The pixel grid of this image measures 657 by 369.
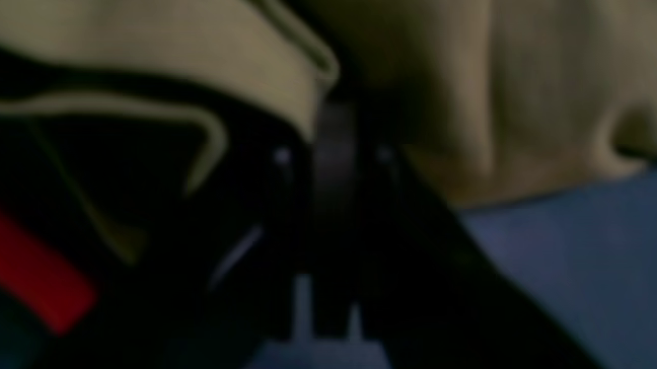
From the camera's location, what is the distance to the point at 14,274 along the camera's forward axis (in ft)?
0.347

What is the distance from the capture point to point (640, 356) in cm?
13.8

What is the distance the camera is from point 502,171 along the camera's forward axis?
0.123 metres

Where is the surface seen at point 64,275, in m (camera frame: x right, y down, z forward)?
(-0.051, 0.018, 0.106)

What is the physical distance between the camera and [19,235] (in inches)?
4.18

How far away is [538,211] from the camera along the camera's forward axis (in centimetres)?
12.9

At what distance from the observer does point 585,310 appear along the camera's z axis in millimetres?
135

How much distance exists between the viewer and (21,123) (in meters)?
0.109

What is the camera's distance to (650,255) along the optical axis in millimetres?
136

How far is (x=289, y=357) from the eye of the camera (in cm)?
12.5
